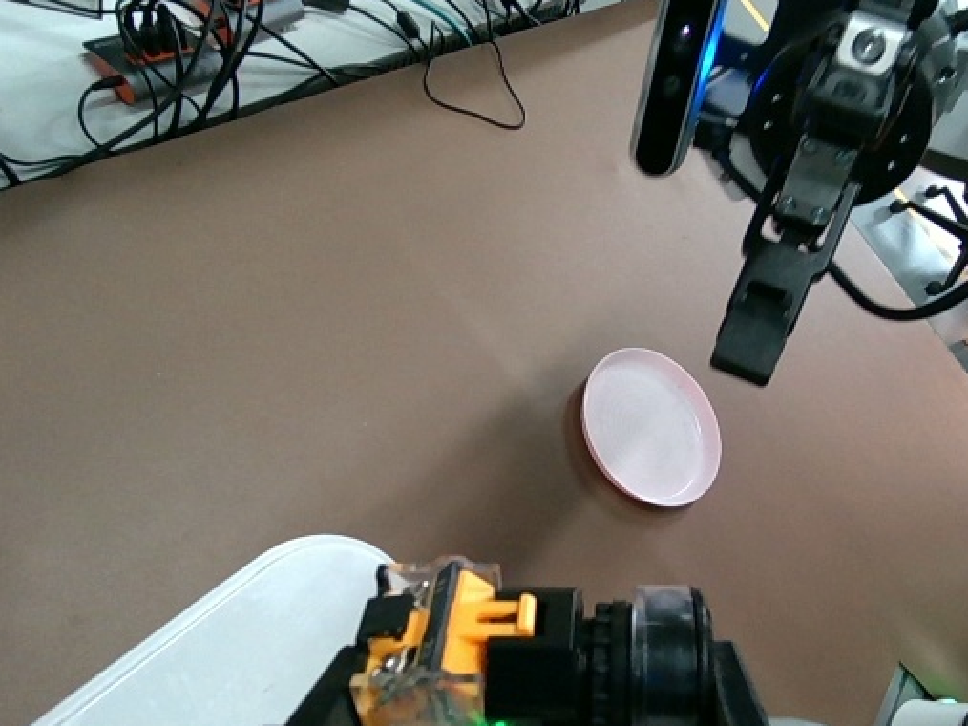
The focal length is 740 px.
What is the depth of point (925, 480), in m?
1.097
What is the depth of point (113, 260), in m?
0.599
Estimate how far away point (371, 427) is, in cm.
66.5
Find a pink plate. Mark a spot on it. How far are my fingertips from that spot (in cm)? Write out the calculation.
Where the fingertips would meet: at (540, 676), depth ≈ 16.4 cm
Pink plate: at (646, 415), depth ≈ 83.6 cm
Forward = object depth − fingertip depth = 83.6 − 16.4 = 67.2 cm
Right of the fingertips ≈ 7.7 cm
Down from the fingertips ≈ -4.1 cm
Distance = √(forward² + right² + down²) = √(67.2² + 7.7² + (-4.1)²) = 67.8 cm
